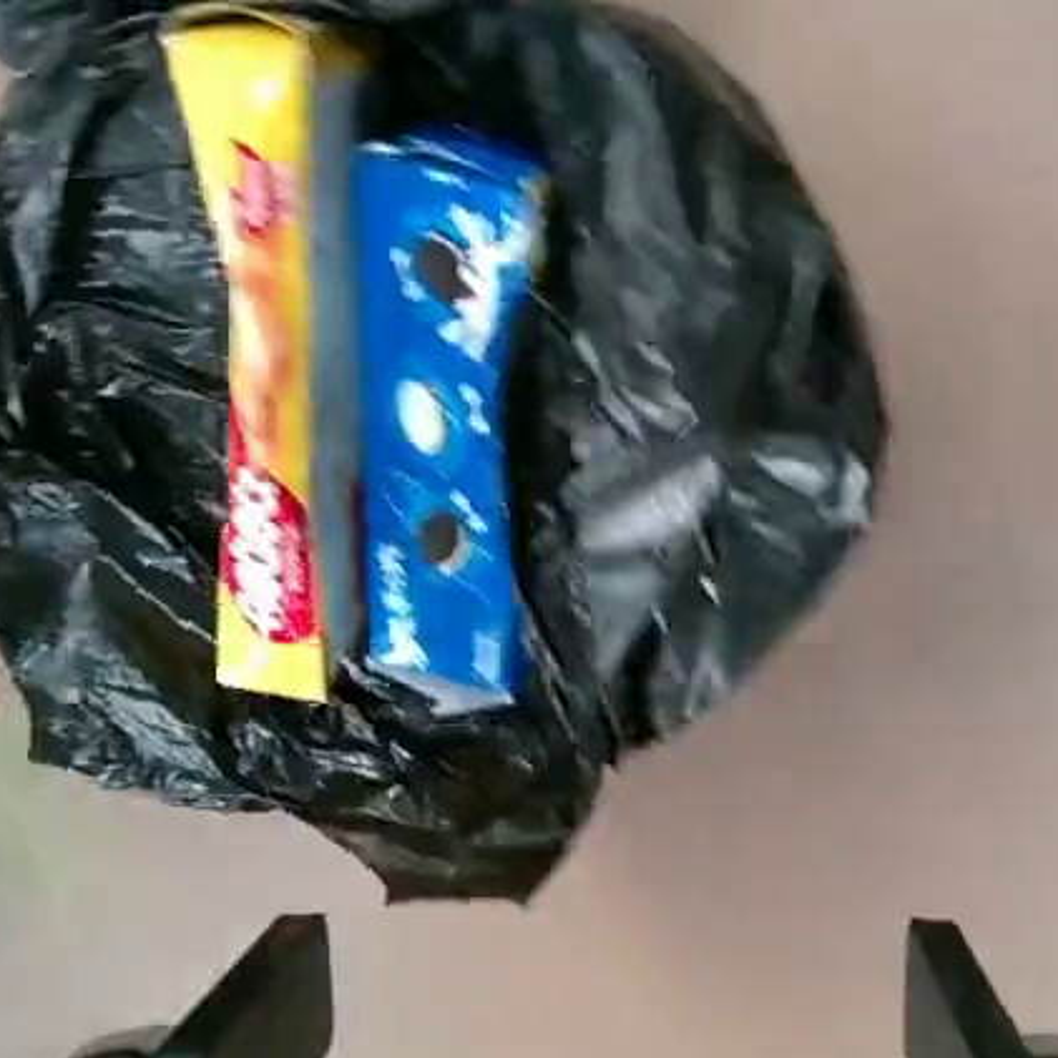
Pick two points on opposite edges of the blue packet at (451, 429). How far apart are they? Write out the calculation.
Actual span ≈ 19.0 cm
Edges: (451, 134), (451, 712)
Apparent span = 712 - 134 = 578 px
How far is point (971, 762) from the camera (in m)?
0.39
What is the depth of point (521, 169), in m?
0.26
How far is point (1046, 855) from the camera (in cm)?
39.8
